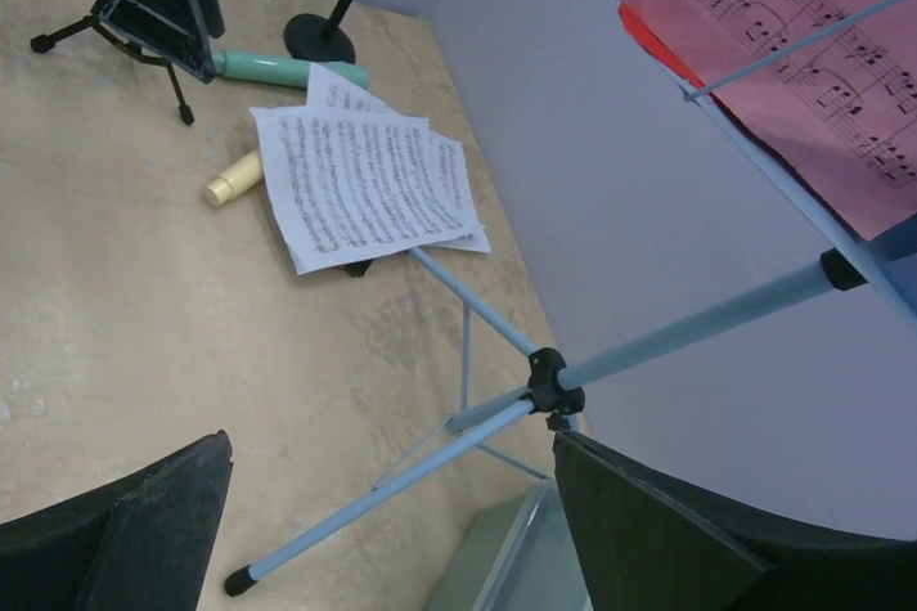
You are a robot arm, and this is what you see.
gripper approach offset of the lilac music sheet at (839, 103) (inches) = 5.6
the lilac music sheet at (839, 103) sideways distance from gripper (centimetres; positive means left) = -18.7
